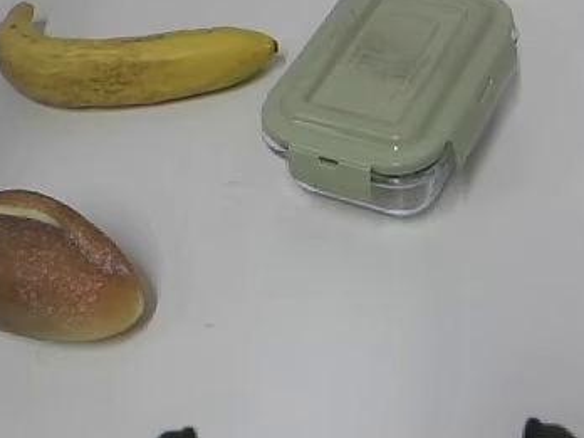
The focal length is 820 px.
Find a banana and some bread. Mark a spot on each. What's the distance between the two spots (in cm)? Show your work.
Banana: pixel (125, 71), depth ≈ 49.3 cm
Bread: pixel (17, 260), depth ≈ 37.7 cm
Offset in the image plane ≈ 12.1 cm
Depth offset = 49.3 - 37.7 = 11.6 cm
Distance = sqrt(offset in the image plane^2 + depth offset^2) = sqrt(12.1^2 + 11.6^2) = 16.8 cm
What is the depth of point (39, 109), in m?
0.514
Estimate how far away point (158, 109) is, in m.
0.508
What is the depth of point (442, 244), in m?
0.433
